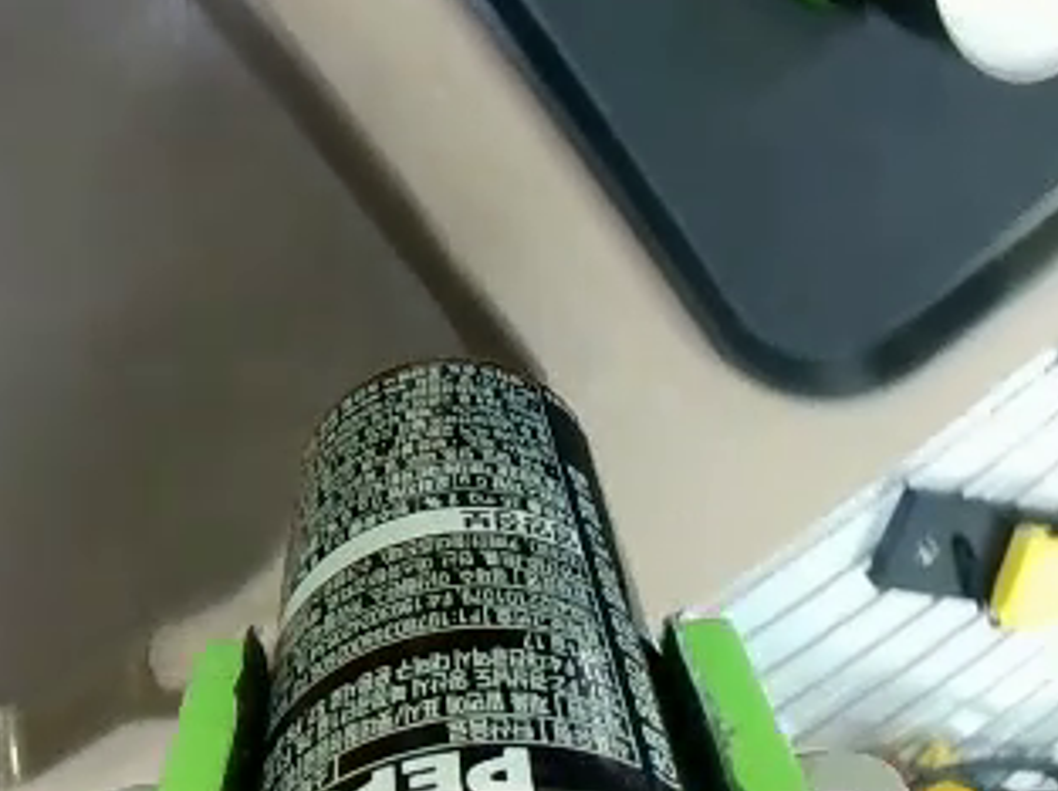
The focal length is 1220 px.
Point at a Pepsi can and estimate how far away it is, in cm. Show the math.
Pixel: (441, 660)
Endpoints: (261, 744), (668, 713)
Size in the image = sqrt((668 - 261)^2 + (744 - 713)^2) = 408 px
Real size ≈ 4.2 cm
Depth = focal length * real size / size in the image = 1220 * 4.2 / 408 = 12.6 cm
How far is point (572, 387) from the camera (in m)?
0.42
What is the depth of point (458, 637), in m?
0.12
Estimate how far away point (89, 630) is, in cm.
44.2
